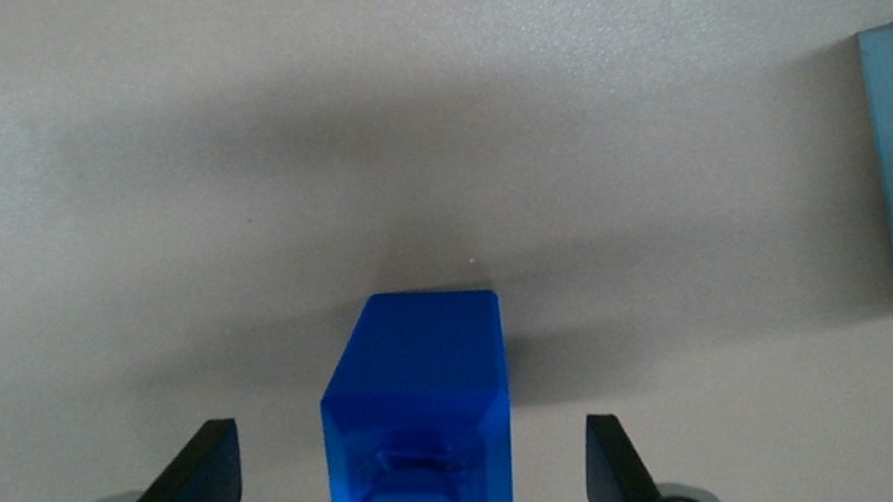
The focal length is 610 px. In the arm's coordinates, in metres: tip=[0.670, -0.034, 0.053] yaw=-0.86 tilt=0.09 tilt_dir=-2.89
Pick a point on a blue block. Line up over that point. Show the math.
Blue block: at (418, 433)
Spot straight below the gripper: (418, 414)
Gap right in the image ≈ 0.003 m
Gap up in the image ≈ 0.003 m
Image right, in the arm's axes = (cos(yaw), sin(yaw)) = (cos(-0.86), sin(-0.86)) = (0.652, -0.758)
Image up, in the arm's axes = (-sin(yaw), cos(yaw)) = (0.758, 0.652)
Move = gap right × image right + gap up × image up = 0.003 × (0.652, -0.758) + 0.003 × (0.758, 0.652) = (0.004, 0.000) m
Target = tip + move = (0.670, -0.034) + (0.004, 0.000) = (0.674, -0.034) m
Distance to move = √(0.004² + 0.000²) = 0.004 m
Lined up already (within 0.02 m)? 0.004 < 0.02, so yes
